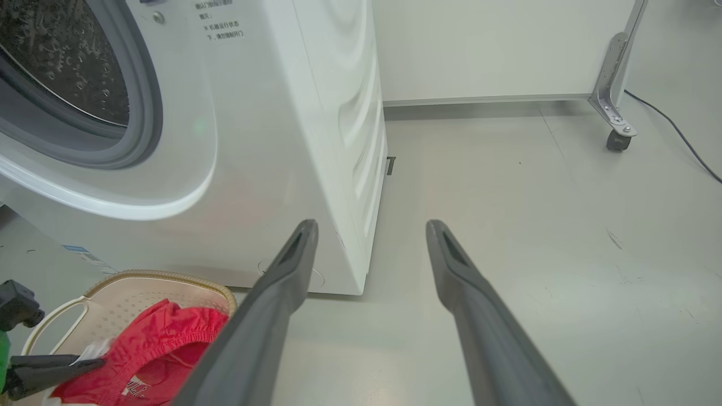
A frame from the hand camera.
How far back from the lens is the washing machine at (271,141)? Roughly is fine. Approximately 26 cm.
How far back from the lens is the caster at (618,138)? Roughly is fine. Approximately 62 cm.
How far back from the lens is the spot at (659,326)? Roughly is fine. Approximately 38 cm.
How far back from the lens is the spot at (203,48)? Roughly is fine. Approximately 20 cm.
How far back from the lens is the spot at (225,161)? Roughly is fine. Approximately 28 cm.
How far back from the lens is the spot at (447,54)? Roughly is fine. Approximately 70 cm.
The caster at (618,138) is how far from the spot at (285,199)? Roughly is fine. ~77 cm
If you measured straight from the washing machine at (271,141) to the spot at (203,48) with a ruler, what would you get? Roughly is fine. Best guess: 8 cm.
